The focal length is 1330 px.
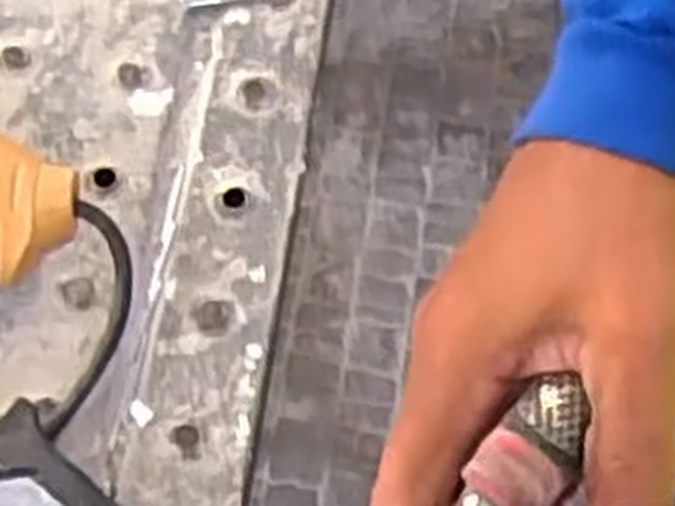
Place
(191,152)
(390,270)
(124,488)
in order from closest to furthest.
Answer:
(124,488) < (191,152) < (390,270)

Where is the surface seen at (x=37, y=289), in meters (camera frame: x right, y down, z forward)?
(-0.116, 0.014, 0.504)

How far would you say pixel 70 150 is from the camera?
21.15 inches

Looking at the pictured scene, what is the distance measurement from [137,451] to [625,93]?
22.9 cm

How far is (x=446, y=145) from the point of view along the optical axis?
159.3 centimetres

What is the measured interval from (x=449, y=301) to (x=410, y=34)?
133.5 centimetres

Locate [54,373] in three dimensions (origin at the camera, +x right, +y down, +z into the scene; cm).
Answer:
(-10.7, 4.6, 49.3)

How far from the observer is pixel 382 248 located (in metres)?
1.53

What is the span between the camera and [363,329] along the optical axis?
1480mm

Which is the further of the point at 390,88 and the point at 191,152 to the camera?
the point at 390,88

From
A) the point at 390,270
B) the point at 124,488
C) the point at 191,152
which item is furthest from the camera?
the point at 390,270

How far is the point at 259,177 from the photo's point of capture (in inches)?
21.06

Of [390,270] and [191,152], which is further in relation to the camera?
[390,270]

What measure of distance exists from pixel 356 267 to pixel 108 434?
102.9 cm

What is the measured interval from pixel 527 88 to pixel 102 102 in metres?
1.17

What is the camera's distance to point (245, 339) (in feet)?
1.66

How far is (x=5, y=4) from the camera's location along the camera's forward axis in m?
0.56

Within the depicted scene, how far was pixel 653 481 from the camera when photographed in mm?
332

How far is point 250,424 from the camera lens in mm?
494

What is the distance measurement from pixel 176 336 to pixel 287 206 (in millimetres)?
72

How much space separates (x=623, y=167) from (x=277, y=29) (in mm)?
256

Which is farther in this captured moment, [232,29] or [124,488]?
[232,29]

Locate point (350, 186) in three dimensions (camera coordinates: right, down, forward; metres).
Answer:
(0.014, -0.078, 1.569)
